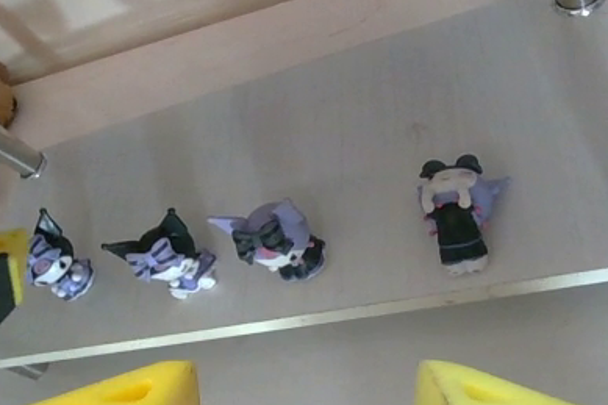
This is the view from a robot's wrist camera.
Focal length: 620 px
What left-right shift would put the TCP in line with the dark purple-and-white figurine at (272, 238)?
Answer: Relative to the jaws, the side-to-side position of the dark purple-and-white figurine at (272, 238) is 1.7 centimeters to the left.
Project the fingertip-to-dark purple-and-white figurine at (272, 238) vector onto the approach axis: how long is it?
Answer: Only counting the approach direction, the dark purple-and-white figurine at (272, 238) is forward of the fingertip plane by 19.9 centimeters.
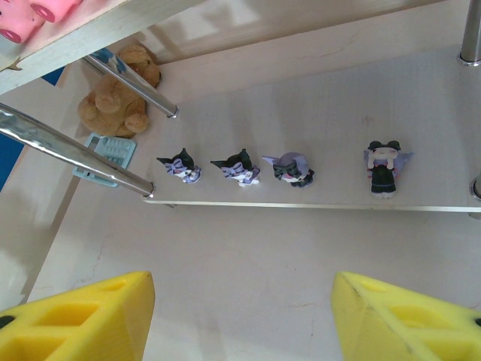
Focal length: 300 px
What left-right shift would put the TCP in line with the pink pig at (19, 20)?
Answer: Relative to the jaws, the side-to-side position of the pink pig at (19, 20) is 15.0 centimeters to the left.
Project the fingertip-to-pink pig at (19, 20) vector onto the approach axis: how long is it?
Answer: Only counting the approach direction, the pink pig at (19, 20) is forward of the fingertip plane by 15.3 centimeters.
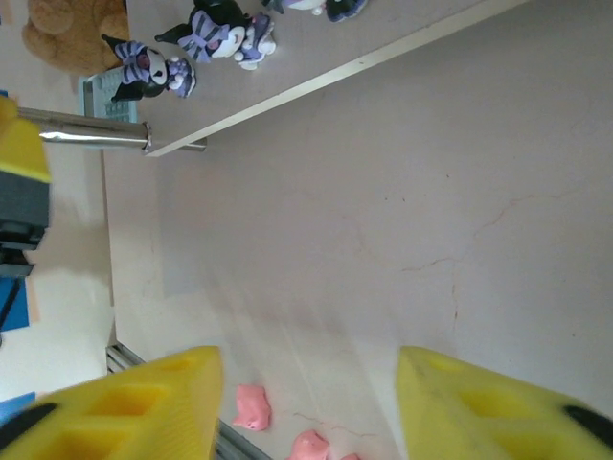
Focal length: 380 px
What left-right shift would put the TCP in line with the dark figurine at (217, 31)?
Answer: Relative to the jaws, the side-to-side position of the dark figurine at (217, 31) is 5.2 centimeters to the left.
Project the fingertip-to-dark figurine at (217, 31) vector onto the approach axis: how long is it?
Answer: Only counting the approach direction, the dark figurine at (217, 31) is forward of the fingertip plane by 16.9 centimeters.
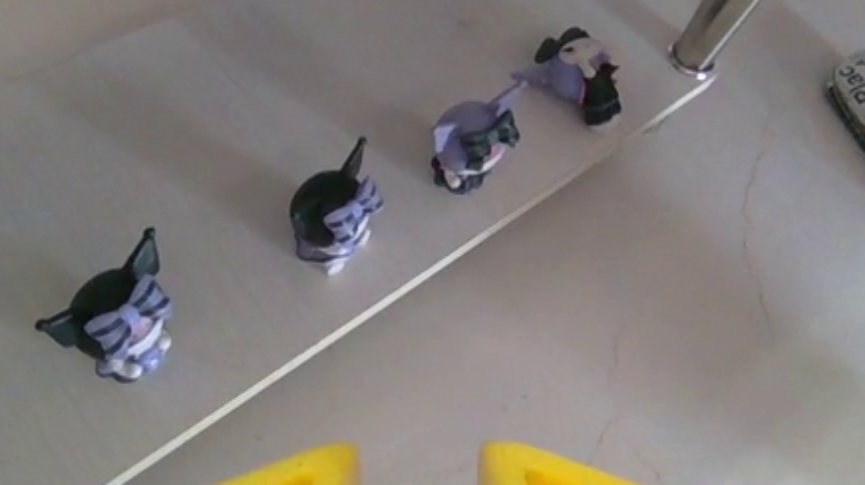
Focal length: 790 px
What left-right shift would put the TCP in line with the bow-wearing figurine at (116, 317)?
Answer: Relative to the jaws, the side-to-side position of the bow-wearing figurine at (116, 317) is 10.8 centimeters to the left.
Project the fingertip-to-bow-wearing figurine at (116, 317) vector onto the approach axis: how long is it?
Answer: Only counting the approach direction, the bow-wearing figurine at (116, 317) is forward of the fingertip plane by 16.5 centimeters.
